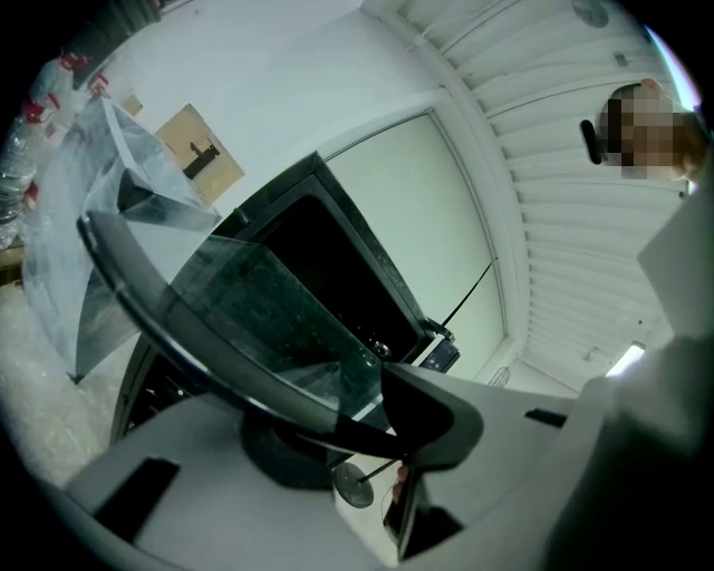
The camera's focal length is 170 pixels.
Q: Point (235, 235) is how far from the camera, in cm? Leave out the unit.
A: 15.1
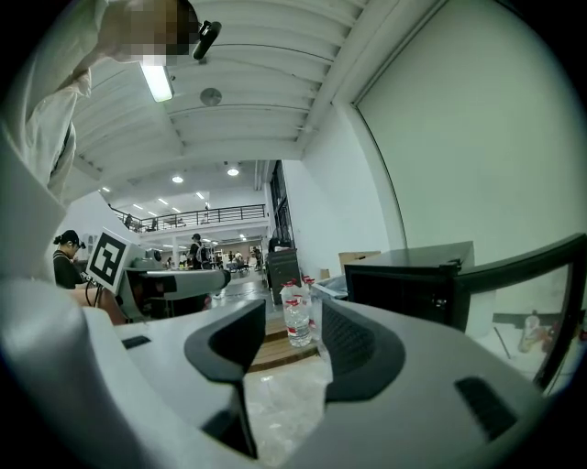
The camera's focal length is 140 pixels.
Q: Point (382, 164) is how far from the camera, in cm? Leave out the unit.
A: 104.6
